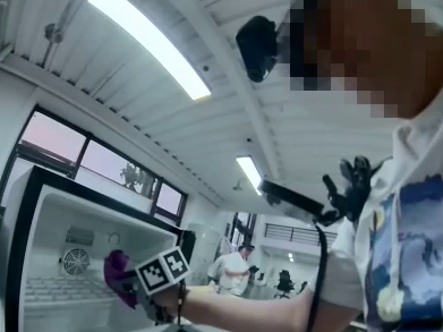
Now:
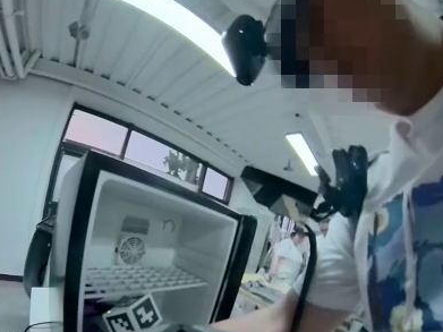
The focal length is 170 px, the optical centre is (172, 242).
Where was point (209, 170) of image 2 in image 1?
[164, 185]
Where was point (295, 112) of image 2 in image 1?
[247, 137]
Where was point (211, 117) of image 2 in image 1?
[169, 135]
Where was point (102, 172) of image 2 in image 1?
[45, 186]
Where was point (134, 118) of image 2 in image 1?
[93, 127]
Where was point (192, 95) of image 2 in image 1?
[153, 112]
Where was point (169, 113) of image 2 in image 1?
[129, 127]
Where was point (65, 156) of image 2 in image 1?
[18, 160]
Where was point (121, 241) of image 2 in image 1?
[65, 252]
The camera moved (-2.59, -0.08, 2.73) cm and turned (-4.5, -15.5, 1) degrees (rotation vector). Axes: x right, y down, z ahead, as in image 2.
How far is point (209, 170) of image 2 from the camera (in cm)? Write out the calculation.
Same point in image 1: (164, 185)
Lens distortion: small
Corrected for the turn = (164, 185) rotated by (4.5, 15.5, -1) degrees = (210, 168)
Parallax in y = 168 - 170 = -2 px, too small to triangulate
Estimated depth ≈ 314.7 cm
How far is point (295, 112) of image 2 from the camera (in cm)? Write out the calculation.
Same point in image 1: (247, 137)
Lens distortion: too large to triangulate
Estimated depth ≈ 137.7 cm
